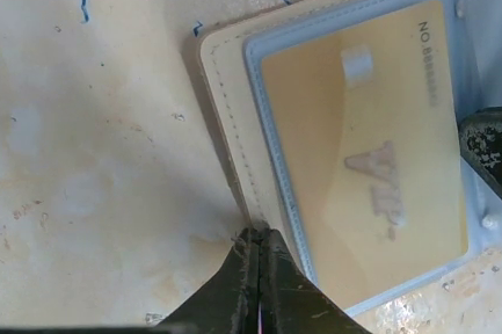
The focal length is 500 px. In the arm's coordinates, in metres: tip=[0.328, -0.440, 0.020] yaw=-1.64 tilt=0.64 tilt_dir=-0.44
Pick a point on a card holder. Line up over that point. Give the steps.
Card holder: at (223, 108)
Spot straight below the gripper: (257, 237)
Gap right in the image: about -0.011 m
Gap up in the image: about 0.040 m
Image right, in the arm's axes = (cos(yaw), sin(yaw)) = (cos(-1.64), sin(-1.64)) = (-0.069, -0.998)
Image up, in the arm's axes = (-sin(yaw), cos(yaw)) = (0.998, -0.069)
Move = gap right * image right + gap up * image up = -0.011 * (-0.069, -0.998) + 0.040 * (0.998, -0.069) = (0.041, 0.008) m
Target = tip + move = (0.328, -0.440) + (0.041, 0.008) = (0.369, -0.432) m
Length of the move = sqrt(0.041^2 + 0.008^2) = 0.042 m
Already lined up (within 0.02 m)? 0.042 >= 0.02, so no
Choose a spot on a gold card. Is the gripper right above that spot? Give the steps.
Gold card: at (371, 147)
Spot straight below the gripper: (257, 237)
Gap right in the image: about 0.033 m
Gap up in the image: about 0.027 m
Image right, in the arm's axes = (cos(yaw), sin(yaw)) = (cos(-1.64), sin(-1.64)) = (-0.069, -0.998)
Image up, in the arm's axes = (-sin(yaw), cos(yaw)) = (0.998, -0.069)
Move = gap right * image right + gap up * image up = 0.033 * (-0.069, -0.998) + 0.027 * (0.998, -0.069) = (0.025, -0.035) m
Target = tip + move = (0.328, -0.440) + (0.025, -0.035) = (0.353, -0.475) m
Length of the move = sqrt(0.025^2 + (-0.035)^2) = 0.043 m
Lined up (within 0.02 m)? 0.043 >= 0.02, so no
